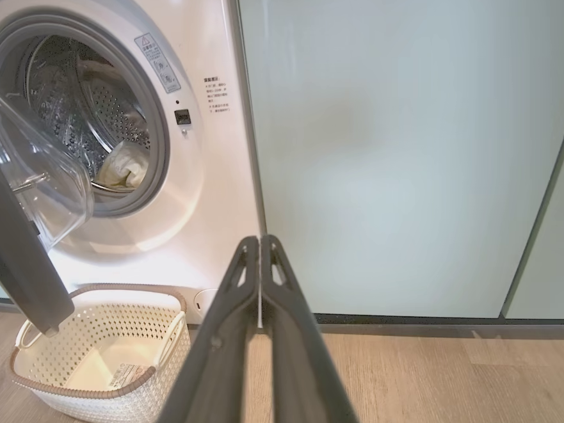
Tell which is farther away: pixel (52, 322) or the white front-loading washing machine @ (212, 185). white front-loading washing machine @ (212, 185)
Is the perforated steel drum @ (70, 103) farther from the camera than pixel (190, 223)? Yes.
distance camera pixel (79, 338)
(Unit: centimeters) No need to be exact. 65
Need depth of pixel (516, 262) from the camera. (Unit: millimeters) 533
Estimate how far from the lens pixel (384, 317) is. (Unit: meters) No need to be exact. 0.63
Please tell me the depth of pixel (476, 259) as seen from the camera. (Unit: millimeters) 535
